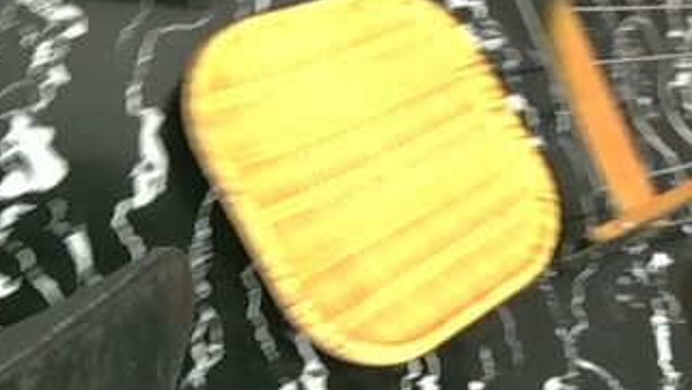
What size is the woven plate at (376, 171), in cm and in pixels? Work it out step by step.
Actual span ≈ 19.7 cm
Edge pixels: (288, 10), (463, 327)
Apparent span = √((463 - 288)² + (327 - 10)²) = 362 px
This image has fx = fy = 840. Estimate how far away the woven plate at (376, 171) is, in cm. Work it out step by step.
Distance from the camera = focal length · actual span / apparent span = 840 · 19.7 / 362 = 45.7 cm
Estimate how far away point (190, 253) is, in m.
0.405
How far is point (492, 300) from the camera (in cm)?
46.4
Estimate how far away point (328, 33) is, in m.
0.476
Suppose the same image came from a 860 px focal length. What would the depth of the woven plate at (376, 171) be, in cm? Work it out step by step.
Distance from the camera = focal length · actual span / apparent span = 860 · 19.7 / 362 = 46.8 cm
